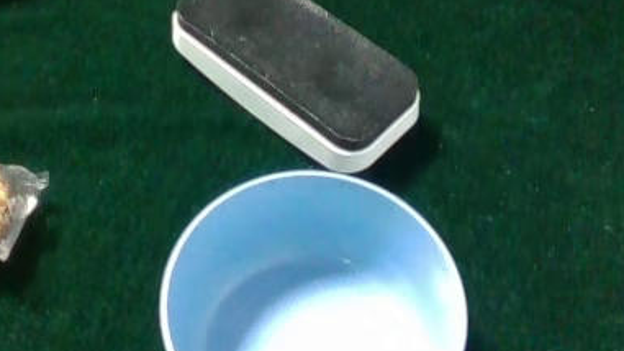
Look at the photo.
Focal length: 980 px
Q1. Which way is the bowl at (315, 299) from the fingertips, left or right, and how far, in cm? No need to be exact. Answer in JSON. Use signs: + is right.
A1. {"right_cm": 2}

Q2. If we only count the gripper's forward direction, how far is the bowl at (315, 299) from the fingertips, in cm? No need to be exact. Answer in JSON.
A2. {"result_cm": 25}

